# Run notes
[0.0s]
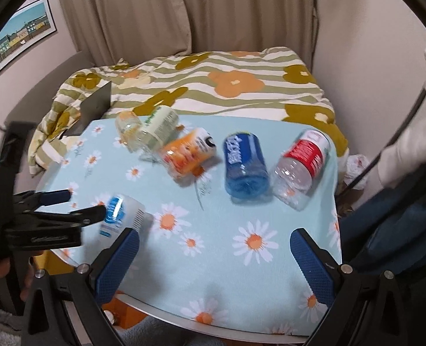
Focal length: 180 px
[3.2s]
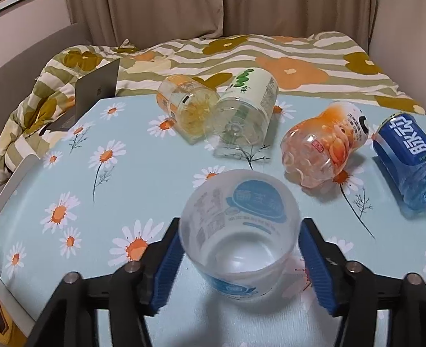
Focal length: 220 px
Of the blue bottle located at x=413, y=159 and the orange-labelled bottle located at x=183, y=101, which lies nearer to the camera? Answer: the blue bottle
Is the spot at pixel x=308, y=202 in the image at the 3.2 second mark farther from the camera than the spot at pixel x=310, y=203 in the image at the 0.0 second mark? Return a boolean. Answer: false
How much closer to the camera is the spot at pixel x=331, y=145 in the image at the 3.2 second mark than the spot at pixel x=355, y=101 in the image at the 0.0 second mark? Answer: 44.5 cm
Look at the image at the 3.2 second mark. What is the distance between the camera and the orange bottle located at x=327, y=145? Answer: 15.8 cm
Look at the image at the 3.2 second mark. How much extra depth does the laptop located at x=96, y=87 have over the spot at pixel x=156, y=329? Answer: 60.6 cm
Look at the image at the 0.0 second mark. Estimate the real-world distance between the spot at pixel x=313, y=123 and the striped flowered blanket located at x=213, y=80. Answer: 58.8 cm
